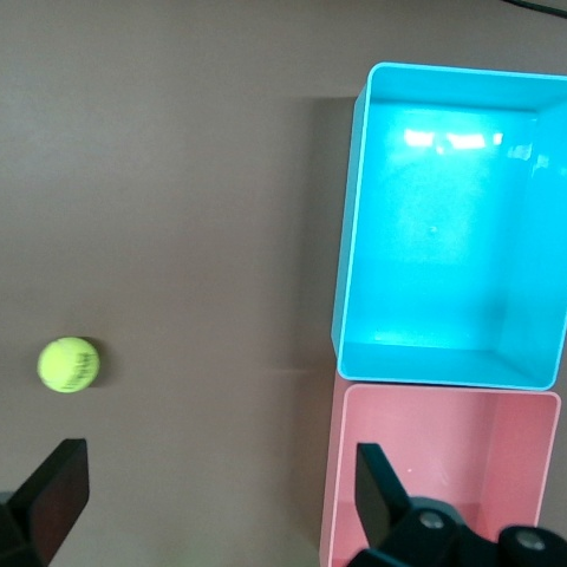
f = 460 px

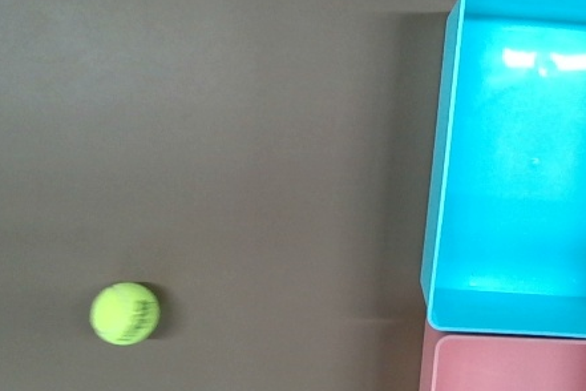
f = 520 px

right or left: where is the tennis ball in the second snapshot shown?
left
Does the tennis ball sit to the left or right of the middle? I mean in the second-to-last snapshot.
left
